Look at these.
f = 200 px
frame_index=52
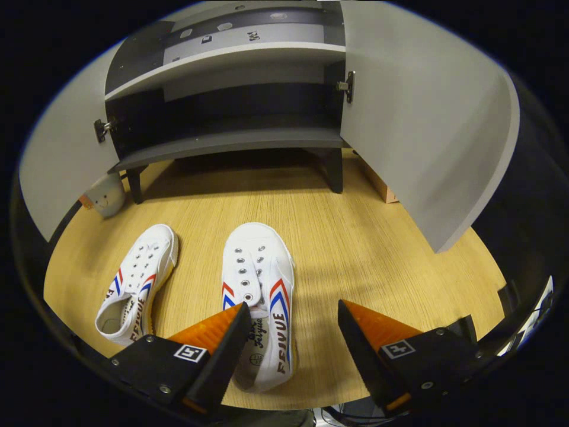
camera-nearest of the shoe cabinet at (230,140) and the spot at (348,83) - the spot at (348,83)
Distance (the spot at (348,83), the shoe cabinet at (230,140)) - 23 cm
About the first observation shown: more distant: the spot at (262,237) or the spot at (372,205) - the spot at (372,205)
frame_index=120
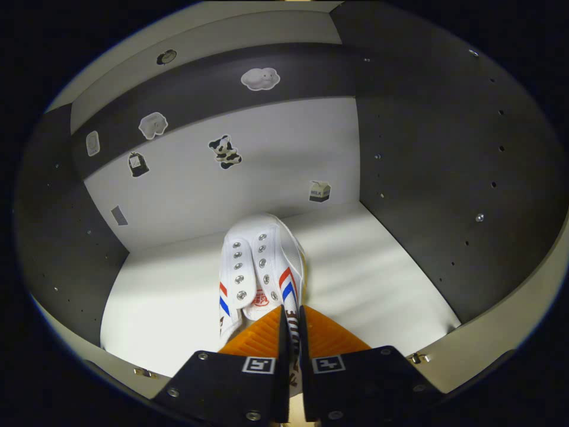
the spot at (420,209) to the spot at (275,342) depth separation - 8 cm
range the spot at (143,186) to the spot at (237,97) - 21 cm
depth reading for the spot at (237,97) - 20 cm
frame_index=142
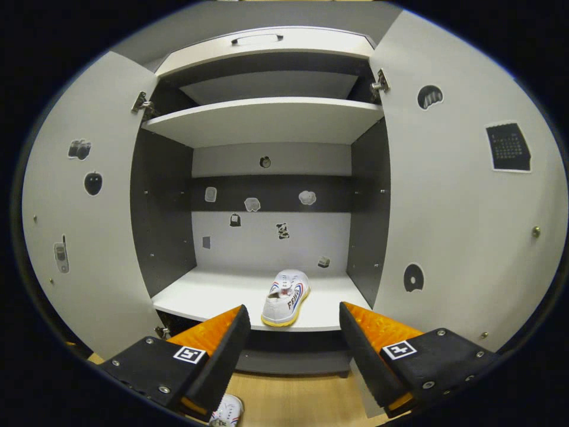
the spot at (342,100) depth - 27 cm
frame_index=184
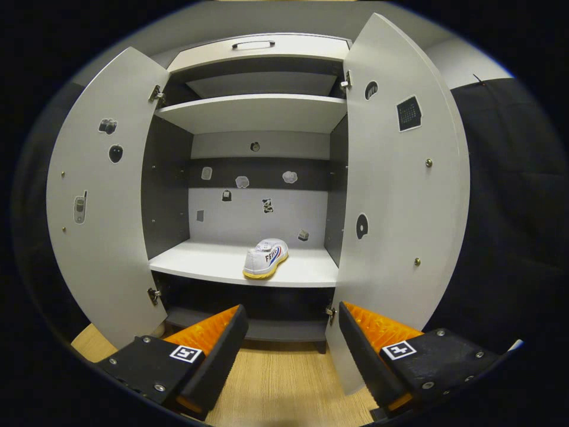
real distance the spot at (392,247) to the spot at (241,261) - 40 cm
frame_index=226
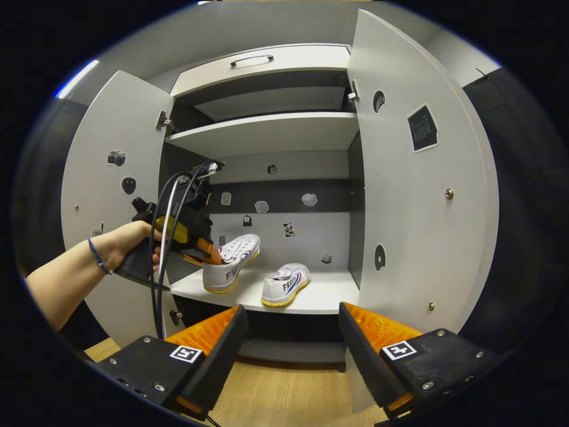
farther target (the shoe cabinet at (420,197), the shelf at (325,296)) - the shelf
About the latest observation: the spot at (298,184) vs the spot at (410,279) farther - the spot at (298,184)
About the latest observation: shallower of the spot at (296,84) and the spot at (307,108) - the spot at (296,84)
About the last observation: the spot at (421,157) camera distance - 13 cm
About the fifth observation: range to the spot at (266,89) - 44 cm
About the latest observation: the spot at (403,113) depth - 14 cm
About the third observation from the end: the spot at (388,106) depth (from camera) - 22 cm
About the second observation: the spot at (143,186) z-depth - 24 cm
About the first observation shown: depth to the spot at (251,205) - 35 cm
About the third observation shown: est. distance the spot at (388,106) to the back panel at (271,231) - 47 cm
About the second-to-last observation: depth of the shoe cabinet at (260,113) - 44 cm
